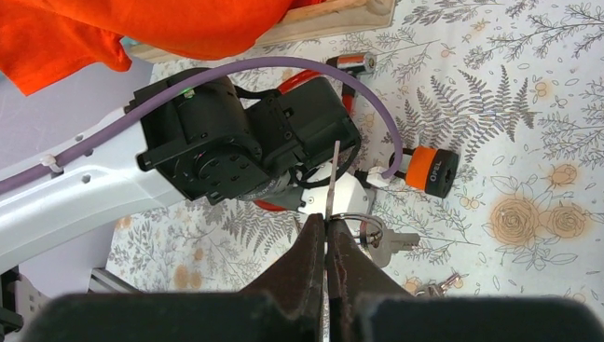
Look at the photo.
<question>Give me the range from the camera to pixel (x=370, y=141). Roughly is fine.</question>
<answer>Its depth is about 46 cm.</answer>
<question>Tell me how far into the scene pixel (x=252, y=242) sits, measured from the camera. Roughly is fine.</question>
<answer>That's 56 cm.</answer>
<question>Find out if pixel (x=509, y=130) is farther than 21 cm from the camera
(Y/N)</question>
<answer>Y</answer>
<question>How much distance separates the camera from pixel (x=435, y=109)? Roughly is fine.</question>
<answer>I'd say 42 cm.</answer>
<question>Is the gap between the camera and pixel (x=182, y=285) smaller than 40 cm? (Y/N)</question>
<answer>N</answer>
